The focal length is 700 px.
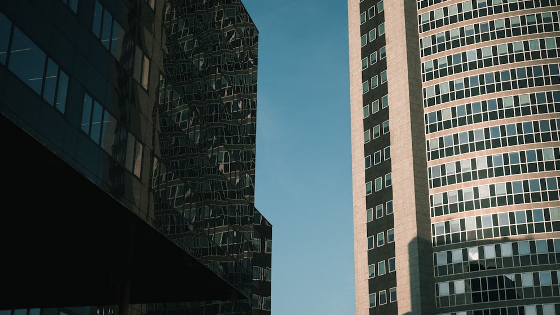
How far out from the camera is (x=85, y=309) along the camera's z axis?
1560 inches

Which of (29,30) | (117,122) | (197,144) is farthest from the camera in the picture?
(197,144)

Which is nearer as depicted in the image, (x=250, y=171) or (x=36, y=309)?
(x=36, y=309)

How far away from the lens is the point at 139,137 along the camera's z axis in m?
36.0

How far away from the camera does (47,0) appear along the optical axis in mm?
27886

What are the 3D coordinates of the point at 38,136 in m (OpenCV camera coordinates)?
(-9.17, -0.78, 26.62)

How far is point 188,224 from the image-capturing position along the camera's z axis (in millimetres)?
41685

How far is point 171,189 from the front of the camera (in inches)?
1566

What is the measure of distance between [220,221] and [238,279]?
501 centimetres

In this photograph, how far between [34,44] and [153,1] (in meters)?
13.1

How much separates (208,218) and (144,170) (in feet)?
33.1

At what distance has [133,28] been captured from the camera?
3625 cm

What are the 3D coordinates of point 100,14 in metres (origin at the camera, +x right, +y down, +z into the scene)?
(-8.31, -6.60, 32.46)

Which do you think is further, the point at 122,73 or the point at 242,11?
the point at 242,11

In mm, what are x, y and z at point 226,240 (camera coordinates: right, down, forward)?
(-3732, 5790, 48779)

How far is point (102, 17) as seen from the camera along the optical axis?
3262cm

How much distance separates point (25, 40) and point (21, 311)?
17.0 metres

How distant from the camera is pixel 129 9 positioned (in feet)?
118

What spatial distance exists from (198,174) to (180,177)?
312 centimetres

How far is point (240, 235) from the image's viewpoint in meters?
52.4

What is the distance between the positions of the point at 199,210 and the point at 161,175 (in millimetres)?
6093

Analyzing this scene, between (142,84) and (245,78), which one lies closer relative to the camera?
(142,84)

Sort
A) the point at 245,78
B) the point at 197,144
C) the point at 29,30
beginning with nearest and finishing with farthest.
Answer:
1. the point at 29,30
2. the point at 197,144
3. the point at 245,78
